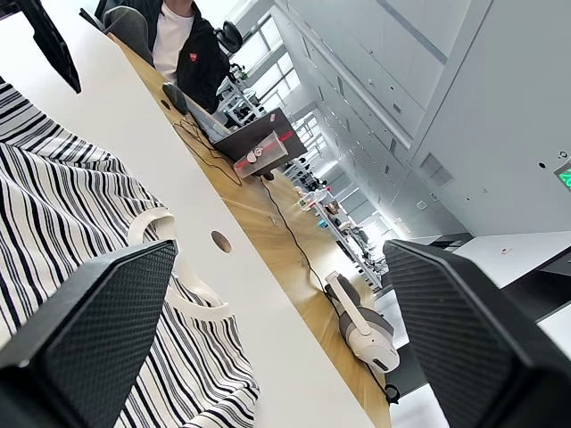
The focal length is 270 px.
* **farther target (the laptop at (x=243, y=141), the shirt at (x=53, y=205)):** The laptop
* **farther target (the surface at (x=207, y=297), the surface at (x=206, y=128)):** The surface at (x=206, y=128)
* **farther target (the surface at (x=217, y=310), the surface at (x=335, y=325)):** The surface at (x=335, y=325)
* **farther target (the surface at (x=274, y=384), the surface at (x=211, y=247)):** The surface at (x=211, y=247)
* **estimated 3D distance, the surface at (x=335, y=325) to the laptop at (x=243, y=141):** 588 millimetres
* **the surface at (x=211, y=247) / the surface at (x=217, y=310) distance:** 136 millimetres
